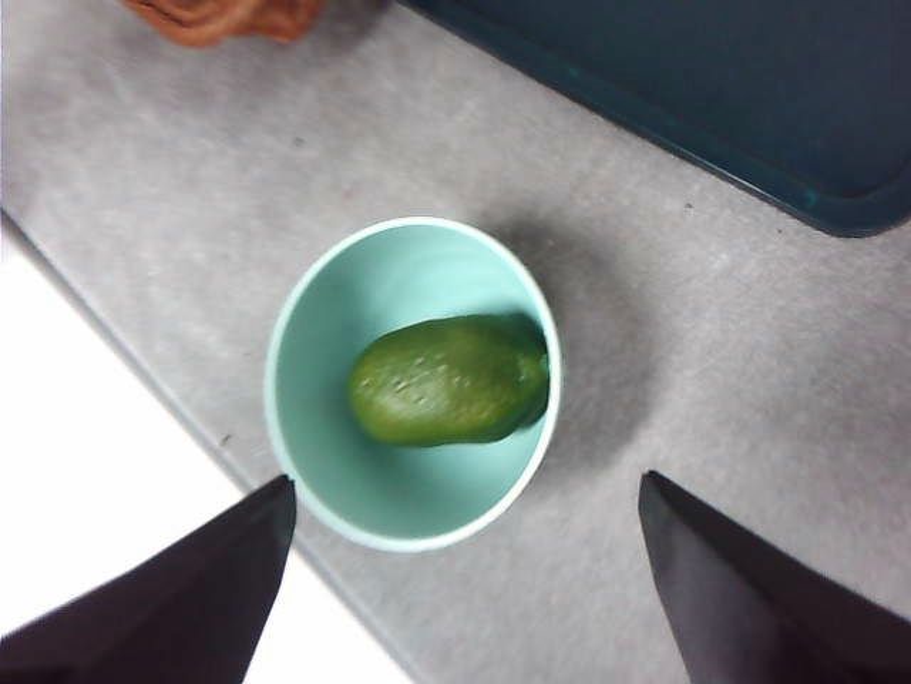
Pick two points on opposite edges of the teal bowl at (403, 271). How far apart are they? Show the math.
Physical span ≈ 12.3 cm
Opposite edges: (413, 217), (413, 550)
Apparent span = 550 − 217 = 333 px
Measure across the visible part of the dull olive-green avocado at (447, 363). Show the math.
Physical span ≈ 4.6 cm
Opposite edges: (444, 320), (453, 442)
Apparent span = √((453 − 444)² + (442 − 320)²) = 122 px
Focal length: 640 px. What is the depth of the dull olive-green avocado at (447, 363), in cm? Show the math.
Distance = focal length × physical span / apparent span = 640 × 4.6 / 122 = 24.1 cm
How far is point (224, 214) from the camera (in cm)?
35.1
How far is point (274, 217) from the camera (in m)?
0.338
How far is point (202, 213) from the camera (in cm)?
35.7
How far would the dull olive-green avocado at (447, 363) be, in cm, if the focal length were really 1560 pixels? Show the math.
Distance = focal length × physical span / apparent span = 1560 × 4.6 / 122 = 58.8 cm
